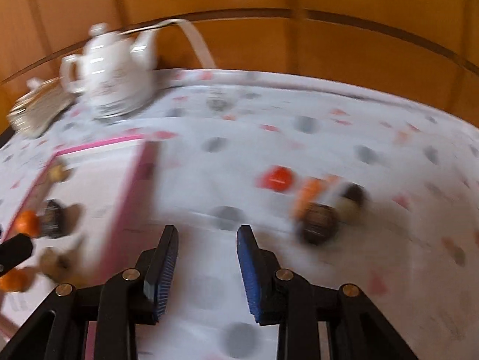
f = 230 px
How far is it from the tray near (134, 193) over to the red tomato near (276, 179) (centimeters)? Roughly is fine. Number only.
15
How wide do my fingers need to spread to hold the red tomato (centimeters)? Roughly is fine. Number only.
3
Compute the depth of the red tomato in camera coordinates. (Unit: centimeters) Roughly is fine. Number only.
23
